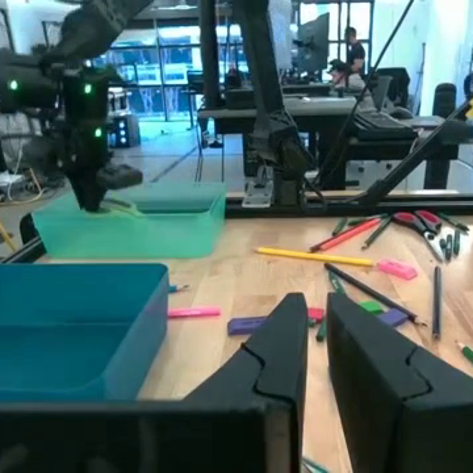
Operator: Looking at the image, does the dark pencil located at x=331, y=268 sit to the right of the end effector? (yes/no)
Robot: yes
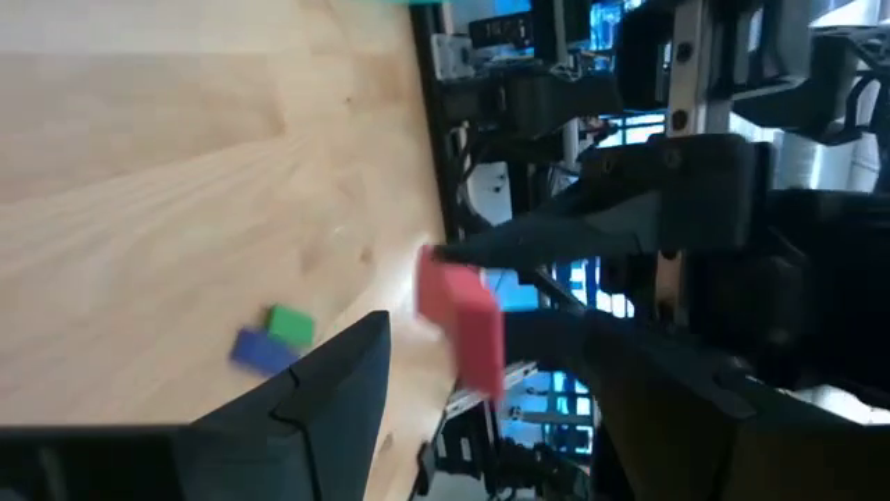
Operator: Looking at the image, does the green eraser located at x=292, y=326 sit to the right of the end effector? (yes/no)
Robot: no
